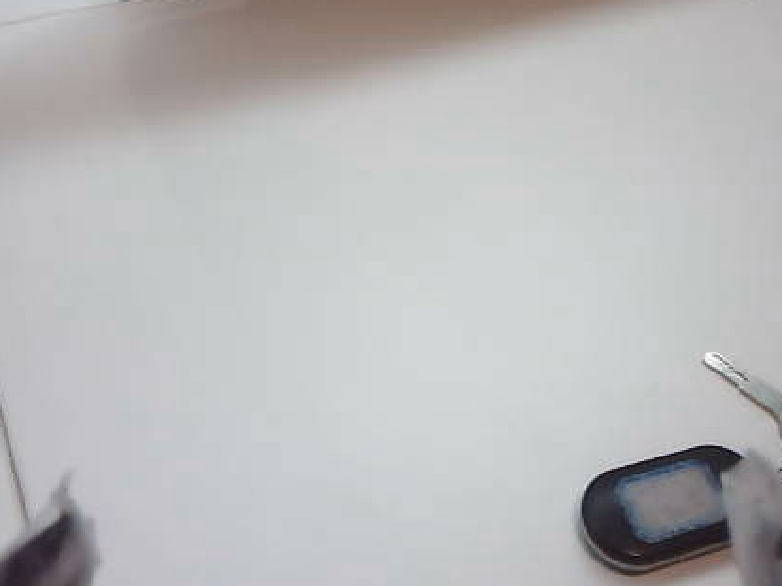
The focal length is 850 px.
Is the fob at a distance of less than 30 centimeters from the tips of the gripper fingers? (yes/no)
yes
